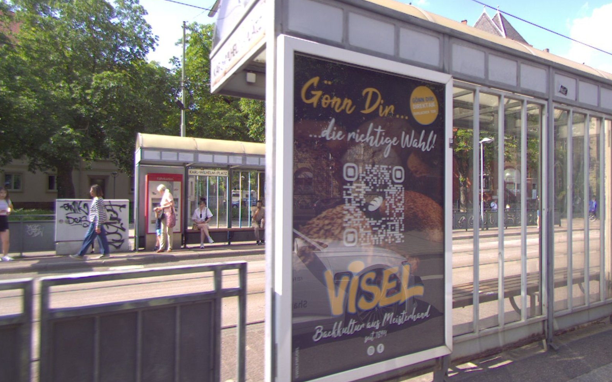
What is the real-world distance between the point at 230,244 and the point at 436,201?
803 cm

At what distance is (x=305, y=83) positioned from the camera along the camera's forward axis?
81.4 inches

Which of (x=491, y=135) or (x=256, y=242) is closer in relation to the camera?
(x=491, y=135)

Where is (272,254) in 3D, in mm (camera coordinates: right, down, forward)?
(-815, 1492, 9381)

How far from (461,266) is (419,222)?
5.90m

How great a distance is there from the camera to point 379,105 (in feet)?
7.79

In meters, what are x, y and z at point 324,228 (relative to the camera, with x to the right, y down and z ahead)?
(0.11, 0.21, 2.19)

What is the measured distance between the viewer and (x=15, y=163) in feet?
111

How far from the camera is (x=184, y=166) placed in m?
11.2

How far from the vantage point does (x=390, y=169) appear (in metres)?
2.47

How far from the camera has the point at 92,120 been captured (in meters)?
20.3

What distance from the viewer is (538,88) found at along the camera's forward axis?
3.20 m

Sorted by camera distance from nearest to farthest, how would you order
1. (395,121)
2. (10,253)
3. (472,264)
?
(395,121)
(472,264)
(10,253)

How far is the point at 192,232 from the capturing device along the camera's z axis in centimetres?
1135

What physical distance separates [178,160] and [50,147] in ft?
41.4

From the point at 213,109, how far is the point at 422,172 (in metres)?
22.9

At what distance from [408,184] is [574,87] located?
7.46 ft

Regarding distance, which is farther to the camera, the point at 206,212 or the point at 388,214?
the point at 206,212

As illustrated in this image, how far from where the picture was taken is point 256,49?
207cm

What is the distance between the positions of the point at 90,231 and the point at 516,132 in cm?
863

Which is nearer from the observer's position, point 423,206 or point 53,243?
point 423,206

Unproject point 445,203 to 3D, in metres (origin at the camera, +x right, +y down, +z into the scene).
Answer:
(0.95, 0.08, 2.56)

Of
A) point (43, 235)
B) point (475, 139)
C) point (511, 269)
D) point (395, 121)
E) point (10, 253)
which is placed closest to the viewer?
point (395, 121)
